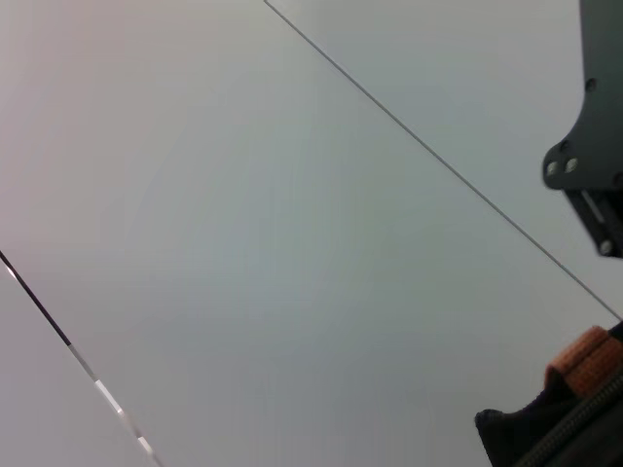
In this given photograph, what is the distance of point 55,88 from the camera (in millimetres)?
568

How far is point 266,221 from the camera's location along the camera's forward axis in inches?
20.64

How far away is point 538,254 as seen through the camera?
52.4 centimetres

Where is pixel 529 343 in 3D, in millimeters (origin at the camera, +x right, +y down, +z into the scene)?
(184, 89, 491)

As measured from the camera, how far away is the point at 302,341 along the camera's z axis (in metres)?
0.485

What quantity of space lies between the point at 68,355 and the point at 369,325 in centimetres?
24.1

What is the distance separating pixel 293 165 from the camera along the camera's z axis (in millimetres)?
547

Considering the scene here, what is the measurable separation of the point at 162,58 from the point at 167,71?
1.7 cm

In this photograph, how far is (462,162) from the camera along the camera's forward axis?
21.88 inches

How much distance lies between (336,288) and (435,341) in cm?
9.2

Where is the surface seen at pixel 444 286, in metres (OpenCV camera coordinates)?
(0.119, 0.043, 0.507)

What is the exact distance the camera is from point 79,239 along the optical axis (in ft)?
1.672

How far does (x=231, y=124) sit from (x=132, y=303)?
19.0 centimetres

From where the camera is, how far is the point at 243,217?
52.5cm

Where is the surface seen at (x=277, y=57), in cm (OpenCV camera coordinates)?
(-2.7, -17.8, 59.4)

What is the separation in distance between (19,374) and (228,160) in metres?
0.246

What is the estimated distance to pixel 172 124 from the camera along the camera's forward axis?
1.832 ft

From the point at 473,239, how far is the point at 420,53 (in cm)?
20.6
